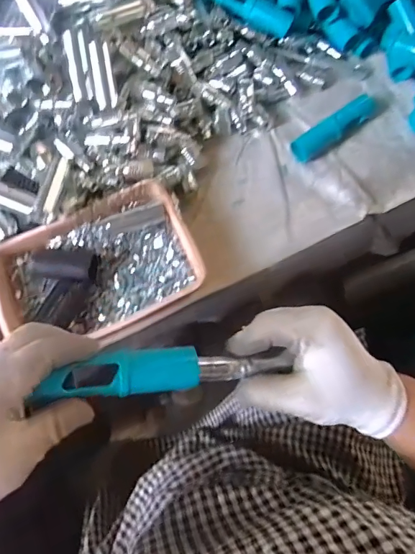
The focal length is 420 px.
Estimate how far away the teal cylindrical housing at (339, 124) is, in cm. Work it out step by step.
Opposite edges: (294, 157), (375, 100)
Actual size ≈ 12.4 cm
Apparent size = √((375 − 294)² + (157 − 100)²) = 99 px
Distance from the camera = focal length × actual size / apparent size = 420 × 12.4 / 99 = 52.6 cm
